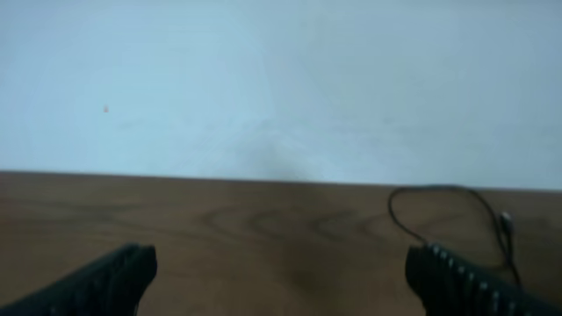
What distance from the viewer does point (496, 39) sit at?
15.00 inches

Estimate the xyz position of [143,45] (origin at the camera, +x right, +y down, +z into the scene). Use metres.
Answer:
(-0.205, -0.167, 0.417)

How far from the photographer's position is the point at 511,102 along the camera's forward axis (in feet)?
1.454

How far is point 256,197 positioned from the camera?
562 millimetres

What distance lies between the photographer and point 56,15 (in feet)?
1.299

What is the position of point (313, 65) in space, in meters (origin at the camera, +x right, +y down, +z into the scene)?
(0.044, -0.137, 0.422)

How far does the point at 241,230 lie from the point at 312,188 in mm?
165

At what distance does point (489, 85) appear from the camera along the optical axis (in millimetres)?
426

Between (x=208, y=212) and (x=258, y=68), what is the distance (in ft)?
0.921

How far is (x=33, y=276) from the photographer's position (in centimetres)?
44.9

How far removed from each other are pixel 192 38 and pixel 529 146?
23.34 inches

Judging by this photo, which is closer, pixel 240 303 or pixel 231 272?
pixel 240 303

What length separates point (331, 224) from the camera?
52.0 cm

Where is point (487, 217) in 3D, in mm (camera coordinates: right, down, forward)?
(383, 110, 529)

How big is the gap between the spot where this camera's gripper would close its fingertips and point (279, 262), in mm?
397

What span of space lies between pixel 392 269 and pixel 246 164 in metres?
0.322

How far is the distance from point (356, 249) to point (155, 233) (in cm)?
35.2

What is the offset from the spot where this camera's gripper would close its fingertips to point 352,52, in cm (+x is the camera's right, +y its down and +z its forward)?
(10.0, -18.5, 30.9)

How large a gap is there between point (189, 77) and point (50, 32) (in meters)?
0.204

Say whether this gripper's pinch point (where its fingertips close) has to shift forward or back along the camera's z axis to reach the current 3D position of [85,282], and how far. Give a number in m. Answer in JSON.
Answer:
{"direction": "back", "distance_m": 0.029}

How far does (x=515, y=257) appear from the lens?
47.3cm

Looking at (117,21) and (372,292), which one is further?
(372,292)

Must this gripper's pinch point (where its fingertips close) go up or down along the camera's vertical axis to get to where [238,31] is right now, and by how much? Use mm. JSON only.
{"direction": "up", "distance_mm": 210}

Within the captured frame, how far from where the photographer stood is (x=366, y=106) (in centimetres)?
46.5

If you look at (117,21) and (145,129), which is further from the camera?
(145,129)
